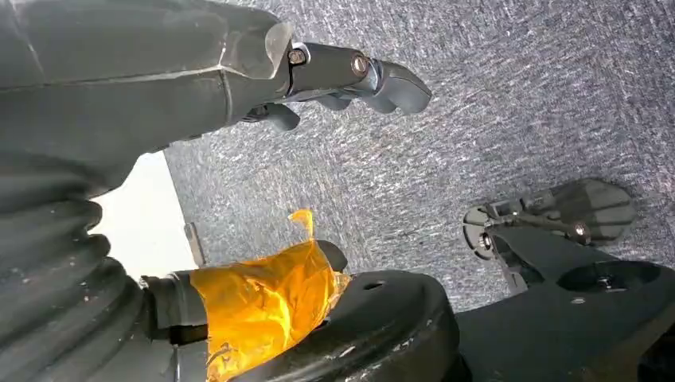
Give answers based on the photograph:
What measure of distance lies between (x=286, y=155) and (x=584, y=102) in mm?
710

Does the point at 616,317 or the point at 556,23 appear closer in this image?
the point at 616,317

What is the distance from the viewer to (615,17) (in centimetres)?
46.2

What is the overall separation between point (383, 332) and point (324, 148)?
0.788 m

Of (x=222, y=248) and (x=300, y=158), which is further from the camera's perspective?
(x=222, y=248)

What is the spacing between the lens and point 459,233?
2.186 ft

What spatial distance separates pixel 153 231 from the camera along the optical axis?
4.649ft

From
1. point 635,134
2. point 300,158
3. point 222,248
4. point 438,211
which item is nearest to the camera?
point 635,134

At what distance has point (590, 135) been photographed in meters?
0.500

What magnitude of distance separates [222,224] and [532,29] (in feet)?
3.725

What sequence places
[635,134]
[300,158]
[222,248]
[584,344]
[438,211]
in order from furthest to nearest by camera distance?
[222,248] → [300,158] → [438,211] → [635,134] → [584,344]

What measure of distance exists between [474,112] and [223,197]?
0.960 meters

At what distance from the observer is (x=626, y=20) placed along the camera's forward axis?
456 mm

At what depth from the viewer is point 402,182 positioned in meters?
0.729

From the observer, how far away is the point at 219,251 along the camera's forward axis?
133.9 cm

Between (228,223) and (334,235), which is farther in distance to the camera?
(228,223)

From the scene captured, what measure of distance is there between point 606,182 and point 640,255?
4.58 inches

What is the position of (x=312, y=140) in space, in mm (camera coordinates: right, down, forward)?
(-81, -137, 897)

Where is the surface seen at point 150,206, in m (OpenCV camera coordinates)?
(-0.819, 0.058, 1.436)

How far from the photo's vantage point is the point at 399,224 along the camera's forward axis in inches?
29.74

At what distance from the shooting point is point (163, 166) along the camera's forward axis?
1.533m

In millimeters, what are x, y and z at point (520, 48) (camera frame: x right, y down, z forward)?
(282, -230, 536)

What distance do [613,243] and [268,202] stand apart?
86.2 cm
